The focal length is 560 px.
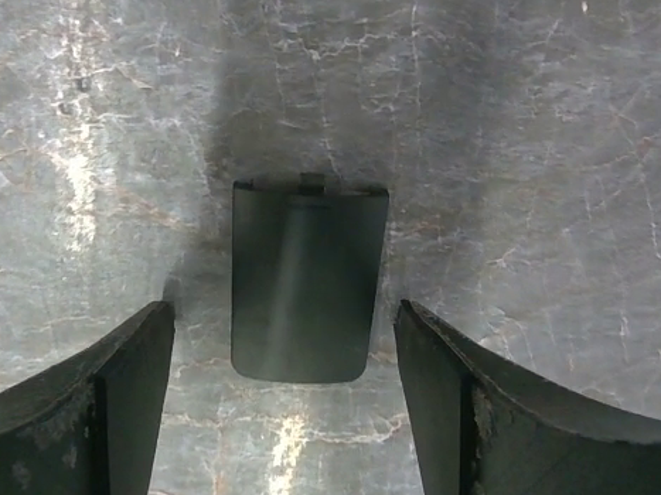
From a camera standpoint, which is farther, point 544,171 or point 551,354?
point 551,354

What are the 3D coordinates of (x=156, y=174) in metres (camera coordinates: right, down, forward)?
(-0.043, -0.018, 0.134)

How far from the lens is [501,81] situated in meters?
0.130

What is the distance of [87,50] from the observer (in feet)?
0.397

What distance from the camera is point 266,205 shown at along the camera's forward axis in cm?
13.4

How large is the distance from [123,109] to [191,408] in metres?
0.090

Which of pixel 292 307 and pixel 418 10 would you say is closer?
pixel 418 10

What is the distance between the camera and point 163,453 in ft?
0.564

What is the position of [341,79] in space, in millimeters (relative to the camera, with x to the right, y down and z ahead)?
(2, -39, 128)

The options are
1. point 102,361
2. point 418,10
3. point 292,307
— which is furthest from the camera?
point 292,307

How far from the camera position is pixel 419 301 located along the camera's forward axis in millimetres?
154

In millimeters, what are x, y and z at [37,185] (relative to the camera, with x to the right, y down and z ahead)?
(-73, -15, 133)

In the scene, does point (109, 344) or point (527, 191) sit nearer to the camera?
point (109, 344)

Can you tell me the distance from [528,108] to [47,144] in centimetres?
11.6

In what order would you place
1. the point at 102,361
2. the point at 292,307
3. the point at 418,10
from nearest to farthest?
1. the point at 102,361
2. the point at 418,10
3. the point at 292,307

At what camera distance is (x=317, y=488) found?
18.1 centimetres

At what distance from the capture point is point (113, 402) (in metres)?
0.097

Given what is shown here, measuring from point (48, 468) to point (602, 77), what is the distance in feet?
0.446

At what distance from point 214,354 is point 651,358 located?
0.127 metres

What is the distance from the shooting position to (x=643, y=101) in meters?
0.135

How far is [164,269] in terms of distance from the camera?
145 mm

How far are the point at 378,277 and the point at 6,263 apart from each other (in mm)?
100
